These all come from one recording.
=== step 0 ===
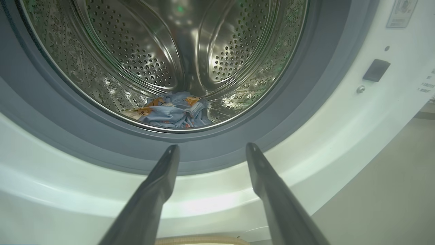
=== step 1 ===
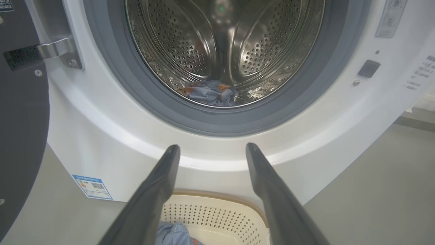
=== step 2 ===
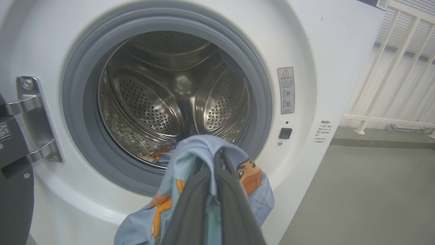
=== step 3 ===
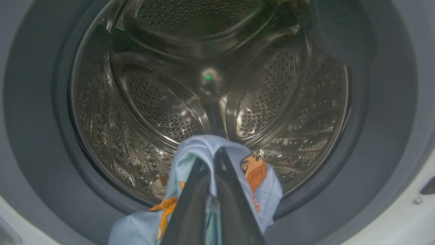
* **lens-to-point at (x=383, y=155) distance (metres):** 0.130
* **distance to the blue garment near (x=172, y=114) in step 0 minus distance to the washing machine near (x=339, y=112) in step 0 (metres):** 0.138
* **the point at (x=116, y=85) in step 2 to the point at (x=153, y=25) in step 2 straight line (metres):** 0.395
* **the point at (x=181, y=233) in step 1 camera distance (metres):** 0.401
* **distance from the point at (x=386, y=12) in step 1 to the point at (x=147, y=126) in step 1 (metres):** 0.359
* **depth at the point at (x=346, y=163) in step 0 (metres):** 0.217
